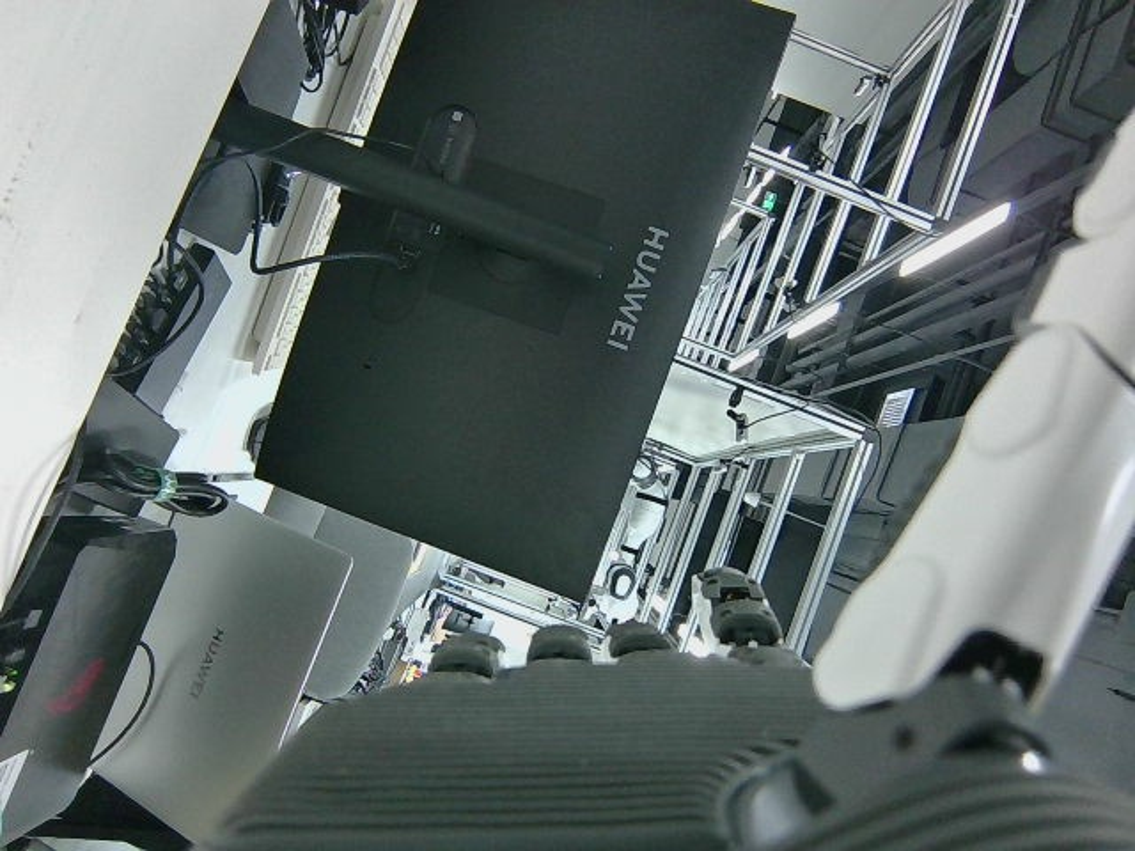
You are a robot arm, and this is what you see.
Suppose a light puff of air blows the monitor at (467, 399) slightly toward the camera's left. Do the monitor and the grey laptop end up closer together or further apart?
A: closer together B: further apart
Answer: A
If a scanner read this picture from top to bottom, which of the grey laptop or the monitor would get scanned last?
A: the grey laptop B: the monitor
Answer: A
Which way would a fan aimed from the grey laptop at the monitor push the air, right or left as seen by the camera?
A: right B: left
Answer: A
